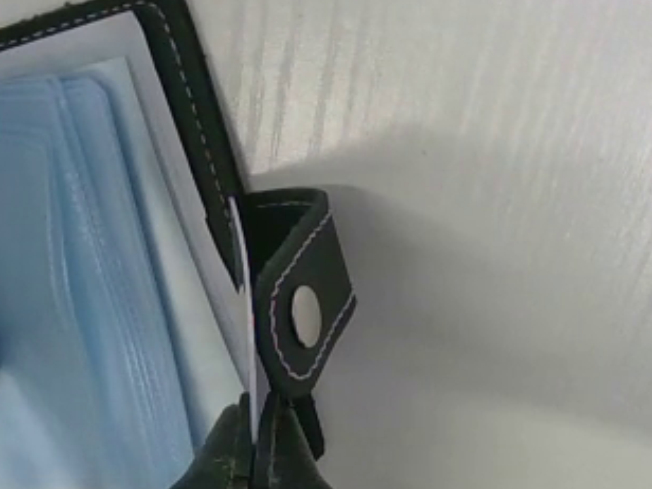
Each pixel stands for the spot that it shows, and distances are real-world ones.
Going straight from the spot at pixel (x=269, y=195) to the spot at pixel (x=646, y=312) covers 73 millimeters.
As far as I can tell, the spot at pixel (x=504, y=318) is 160 millimeters from the camera.
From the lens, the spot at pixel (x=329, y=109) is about 153 millimeters away.
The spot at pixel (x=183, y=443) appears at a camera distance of 180 millimeters.
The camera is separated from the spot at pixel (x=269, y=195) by 159 millimeters.
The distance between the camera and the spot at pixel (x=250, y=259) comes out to 158 millimeters.
